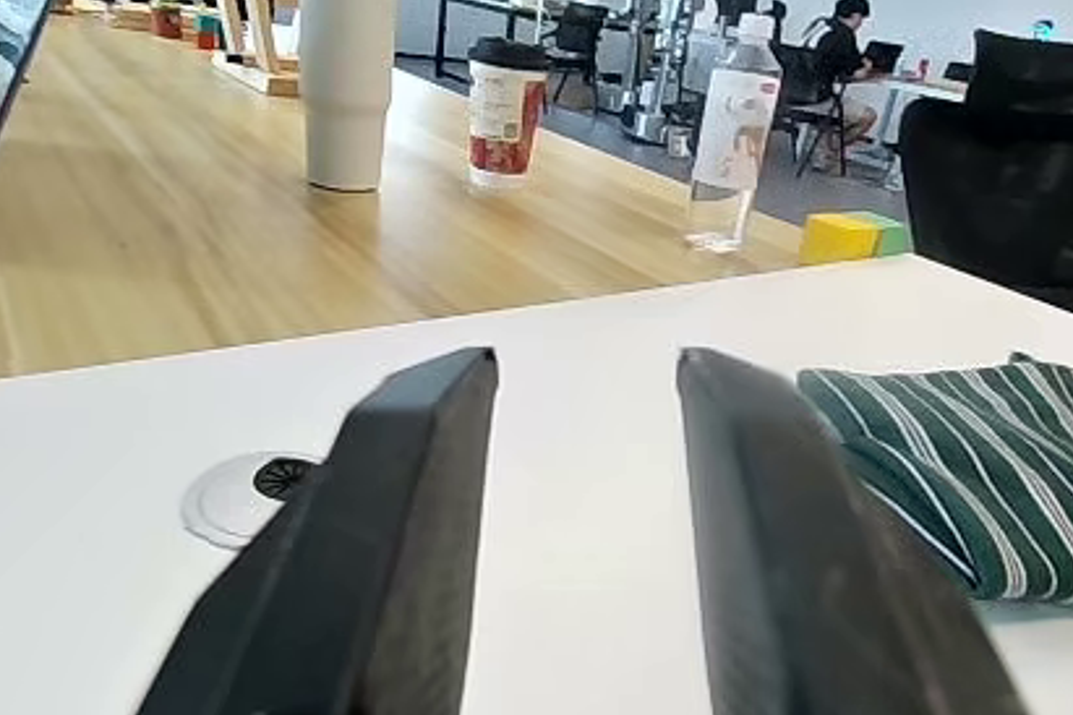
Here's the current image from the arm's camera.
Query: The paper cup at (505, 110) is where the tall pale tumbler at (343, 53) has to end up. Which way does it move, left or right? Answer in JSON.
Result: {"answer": "right"}
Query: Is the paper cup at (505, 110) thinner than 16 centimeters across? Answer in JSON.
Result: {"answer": true}
